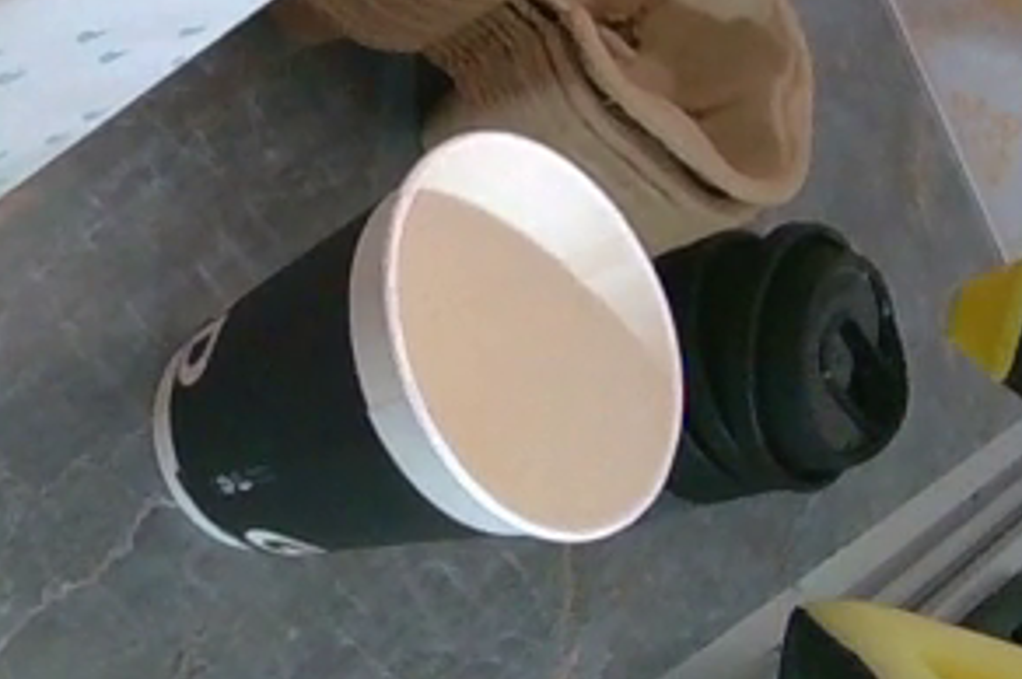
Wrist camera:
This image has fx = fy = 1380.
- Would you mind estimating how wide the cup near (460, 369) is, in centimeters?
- ~7.4 centimeters
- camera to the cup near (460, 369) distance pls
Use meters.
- ~0.276 meters
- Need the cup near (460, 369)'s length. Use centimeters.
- ~12.2 centimeters
